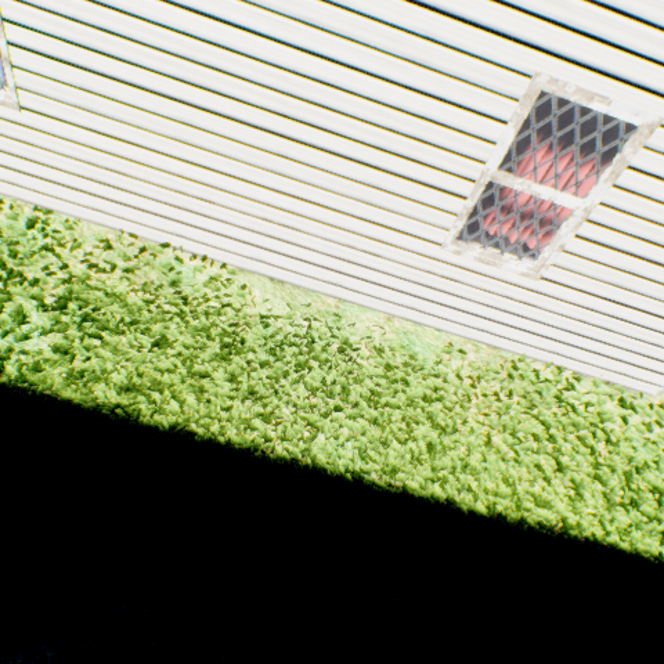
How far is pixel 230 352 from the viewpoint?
386 cm

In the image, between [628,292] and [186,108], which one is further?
[628,292]

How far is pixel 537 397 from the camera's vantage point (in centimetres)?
465

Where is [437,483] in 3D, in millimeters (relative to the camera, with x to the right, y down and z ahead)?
(827, 1184, 3452)

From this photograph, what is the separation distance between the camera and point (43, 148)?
4.13 m

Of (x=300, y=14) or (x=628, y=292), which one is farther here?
(x=628, y=292)

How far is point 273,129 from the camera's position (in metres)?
3.73

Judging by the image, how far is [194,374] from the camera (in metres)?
3.57

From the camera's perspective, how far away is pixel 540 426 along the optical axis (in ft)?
14.3

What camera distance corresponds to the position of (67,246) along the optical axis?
4.24 meters

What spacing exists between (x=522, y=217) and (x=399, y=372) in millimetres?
1946

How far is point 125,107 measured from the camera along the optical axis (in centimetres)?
377

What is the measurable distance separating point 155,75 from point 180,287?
70.6 inches

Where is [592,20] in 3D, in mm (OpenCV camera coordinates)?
(1743, -2082, 2958)

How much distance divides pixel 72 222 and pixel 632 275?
5581 millimetres

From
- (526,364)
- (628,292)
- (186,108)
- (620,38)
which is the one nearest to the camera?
(620,38)

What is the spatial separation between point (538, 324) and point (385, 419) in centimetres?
214

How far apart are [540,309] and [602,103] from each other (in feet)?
6.49

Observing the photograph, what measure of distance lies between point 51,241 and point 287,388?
2758 millimetres

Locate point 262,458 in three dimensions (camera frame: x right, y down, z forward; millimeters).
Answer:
(-503, 915, 3191)

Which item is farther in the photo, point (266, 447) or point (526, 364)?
point (526, 364)

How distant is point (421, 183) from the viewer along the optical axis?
3868 millimetres

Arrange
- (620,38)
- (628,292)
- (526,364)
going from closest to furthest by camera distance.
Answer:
(620,38)
(628,292)
(526,364)
